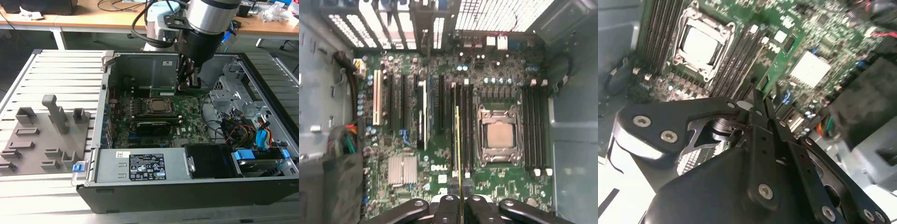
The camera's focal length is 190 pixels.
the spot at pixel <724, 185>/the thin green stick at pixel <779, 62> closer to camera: the spot at pixel <724, 185>
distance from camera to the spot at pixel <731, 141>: 4 inches
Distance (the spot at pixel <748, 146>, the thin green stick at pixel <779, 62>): 4 inches
